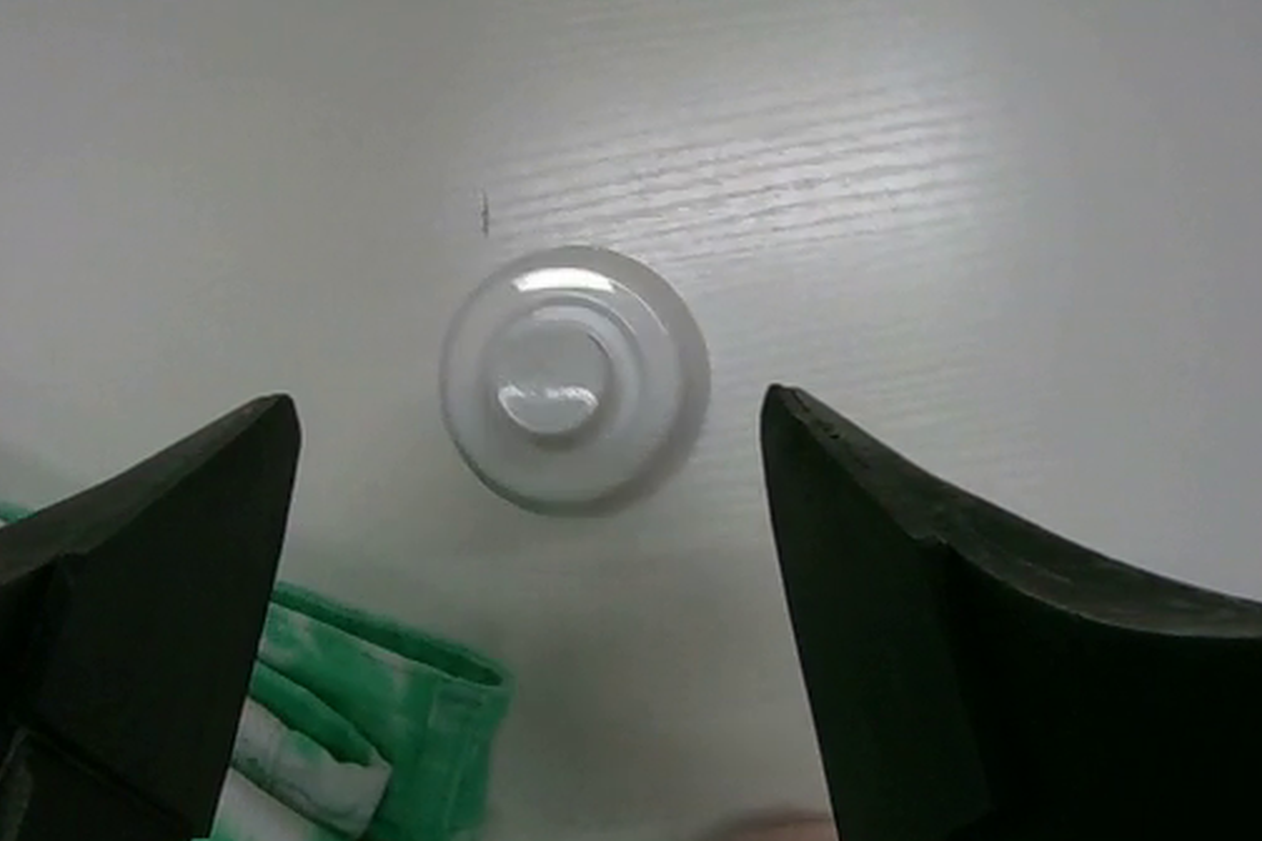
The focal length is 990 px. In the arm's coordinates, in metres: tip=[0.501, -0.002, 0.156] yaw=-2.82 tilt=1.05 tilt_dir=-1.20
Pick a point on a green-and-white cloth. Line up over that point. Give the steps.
Green-and-white cloth: at (361, 764)
Going straight down, the gripper lands at: (582, 433)
Offset right in the image ≈ -0.052 m
Offset up in the image ≈ -0.079 m
Image right, in the arm's axes = (cos(yaw), sin(yaw)) = (cos(-2.82), sin(-2.82)) = (-0.949, -0.316)
Image up, in the arm's axes = (-sin(yaw), cos(yaw)) = (0.316, -0.949)
Move = offset right × image right + offset up × image up = -0.052 × (-0.949, -0.316) + (-0.079) × (0.316, -0.949) = (0.024, 0.091) m
Target = tip + move = (0.501, -0.002) + (0.024, 0.091) = (0.525, 0.089) m
Distance to move = √(0.024² + 0.091²) = 0.094 m
Lined up to begin with (within 0.02 m)? 0.094 ≥ 0.02, so no
